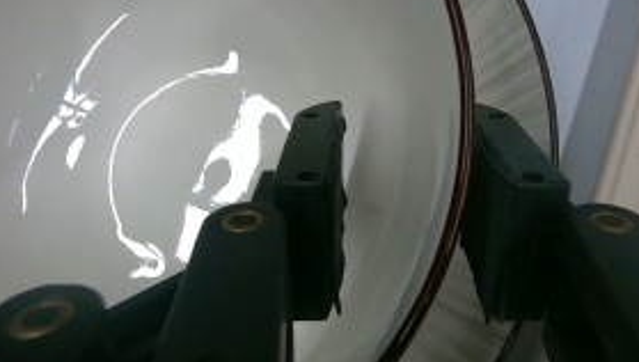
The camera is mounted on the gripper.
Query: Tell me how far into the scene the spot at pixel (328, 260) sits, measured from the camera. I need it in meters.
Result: 0.084
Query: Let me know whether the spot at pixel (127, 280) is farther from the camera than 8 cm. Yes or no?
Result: Yes.
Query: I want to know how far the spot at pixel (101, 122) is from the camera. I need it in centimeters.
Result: 15.4
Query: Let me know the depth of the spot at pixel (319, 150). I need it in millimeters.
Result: 88
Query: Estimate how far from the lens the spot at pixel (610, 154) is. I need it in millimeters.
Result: 119
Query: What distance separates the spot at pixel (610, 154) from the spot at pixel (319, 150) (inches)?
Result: 3.1
